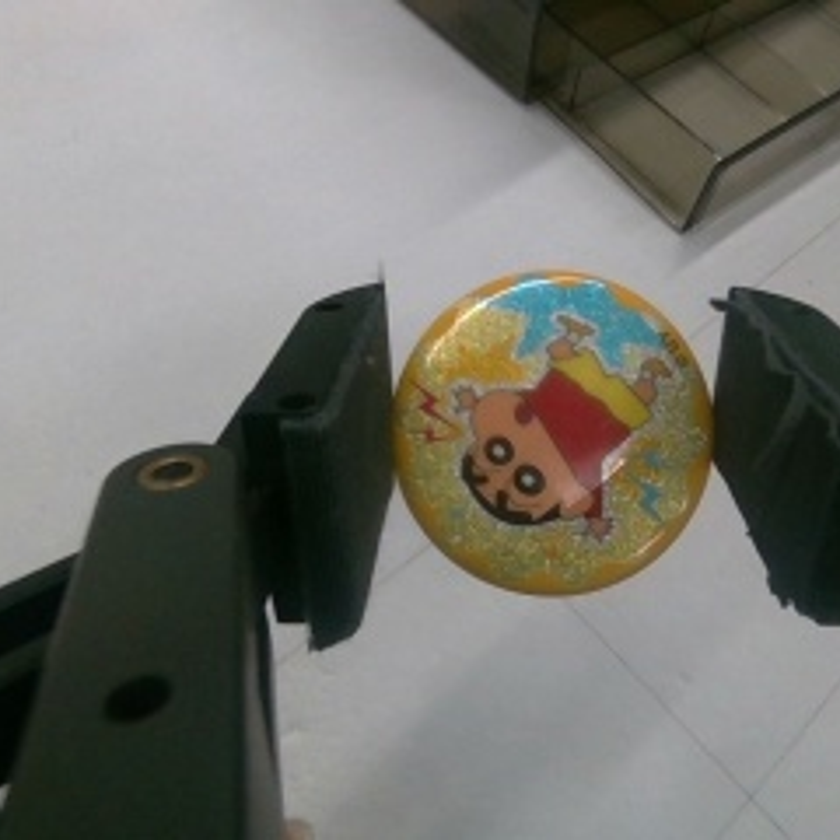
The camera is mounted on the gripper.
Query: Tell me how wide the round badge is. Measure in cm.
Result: Maybe 3.9 cm.
